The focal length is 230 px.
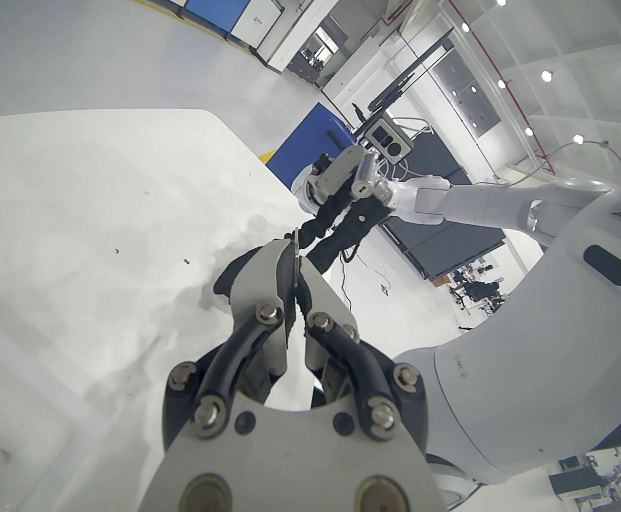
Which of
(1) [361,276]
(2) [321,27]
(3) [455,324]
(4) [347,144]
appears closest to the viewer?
(4) [347,144]

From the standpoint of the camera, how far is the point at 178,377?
0.071 m

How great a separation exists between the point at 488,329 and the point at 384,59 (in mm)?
7764

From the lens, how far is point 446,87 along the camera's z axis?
5.348 m

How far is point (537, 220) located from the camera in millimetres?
421

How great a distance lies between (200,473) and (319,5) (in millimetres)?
6597

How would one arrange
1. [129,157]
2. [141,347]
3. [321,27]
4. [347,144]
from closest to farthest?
[141,347]
[129,157]
[347,144]
[321,27]

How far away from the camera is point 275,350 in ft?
0.300

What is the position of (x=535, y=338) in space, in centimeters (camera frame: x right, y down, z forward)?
(31.5, 10.4, 28.4)

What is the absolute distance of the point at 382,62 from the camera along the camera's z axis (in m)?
5.733

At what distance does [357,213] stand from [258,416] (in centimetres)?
21.7

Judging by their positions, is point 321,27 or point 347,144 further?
point 321,27

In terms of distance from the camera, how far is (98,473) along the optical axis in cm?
16.9

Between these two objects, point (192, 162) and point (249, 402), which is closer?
point (249, 402)

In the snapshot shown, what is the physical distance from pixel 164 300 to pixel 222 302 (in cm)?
8.4

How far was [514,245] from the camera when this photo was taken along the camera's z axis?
5125 millimetres

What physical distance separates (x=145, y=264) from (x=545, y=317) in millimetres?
533

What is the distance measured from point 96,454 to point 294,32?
6528mm

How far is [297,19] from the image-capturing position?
4324 mm

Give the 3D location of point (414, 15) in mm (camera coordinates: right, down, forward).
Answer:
(2620, -5475, 4711)

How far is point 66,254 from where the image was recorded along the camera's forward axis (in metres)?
0.242

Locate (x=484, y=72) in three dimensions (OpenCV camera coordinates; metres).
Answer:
(4.381, -4.394, 4.954)
